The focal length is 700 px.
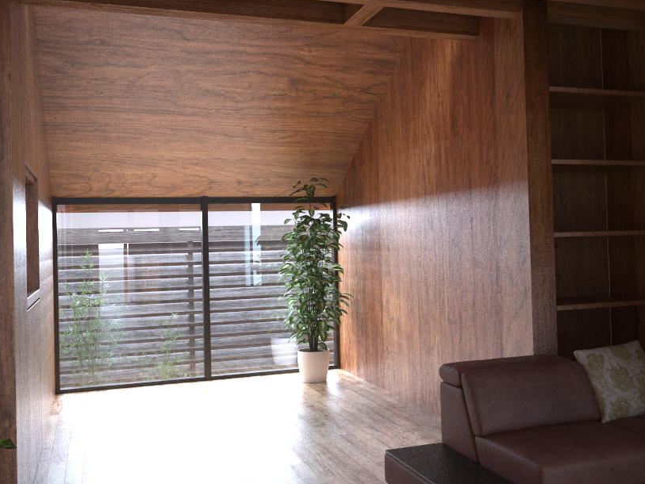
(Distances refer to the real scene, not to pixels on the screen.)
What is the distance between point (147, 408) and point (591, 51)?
379 cm

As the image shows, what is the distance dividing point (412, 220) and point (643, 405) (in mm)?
2089

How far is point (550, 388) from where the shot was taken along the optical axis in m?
3.12

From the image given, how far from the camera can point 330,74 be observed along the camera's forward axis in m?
5.01

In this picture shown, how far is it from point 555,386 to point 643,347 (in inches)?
44.4

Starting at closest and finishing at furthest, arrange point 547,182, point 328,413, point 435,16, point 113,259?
point 547,182, point 435,16, point 328,413, point 113,259

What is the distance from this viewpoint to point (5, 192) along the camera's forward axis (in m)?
2.78

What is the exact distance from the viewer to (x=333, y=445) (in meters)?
3.97

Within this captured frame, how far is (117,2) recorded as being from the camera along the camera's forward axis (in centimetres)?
336

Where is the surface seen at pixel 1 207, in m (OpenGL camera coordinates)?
(-1.25, 0.14, -2.78)

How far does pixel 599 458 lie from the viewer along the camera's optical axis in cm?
265

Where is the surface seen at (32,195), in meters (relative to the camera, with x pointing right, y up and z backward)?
(-1.68, 0.27, -4.14)

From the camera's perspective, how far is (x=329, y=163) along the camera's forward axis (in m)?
5.93

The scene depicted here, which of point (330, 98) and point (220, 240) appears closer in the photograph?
point (330, 98)

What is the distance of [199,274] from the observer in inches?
237

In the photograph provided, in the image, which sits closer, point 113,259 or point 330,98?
point 330,98

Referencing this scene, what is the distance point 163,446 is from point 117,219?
7.67 feet

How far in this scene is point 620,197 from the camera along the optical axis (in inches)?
161

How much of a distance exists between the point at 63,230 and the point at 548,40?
12.9 feet

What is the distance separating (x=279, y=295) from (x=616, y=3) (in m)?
3.75

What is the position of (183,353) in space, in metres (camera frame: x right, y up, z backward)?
(-1.17, -0.94, -5.98)

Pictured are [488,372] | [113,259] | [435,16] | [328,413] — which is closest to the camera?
[488,372]

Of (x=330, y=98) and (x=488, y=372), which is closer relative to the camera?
(x=488, y=372)
